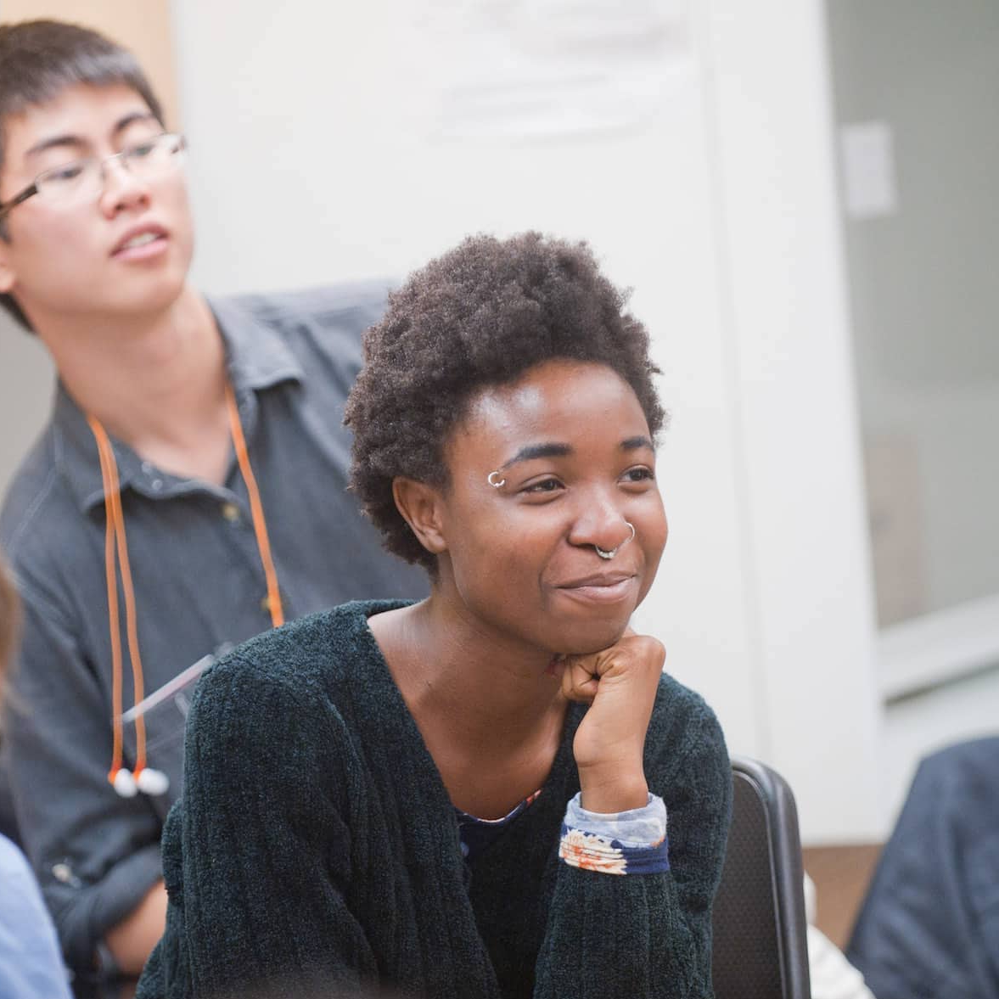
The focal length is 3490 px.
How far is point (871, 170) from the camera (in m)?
4.679
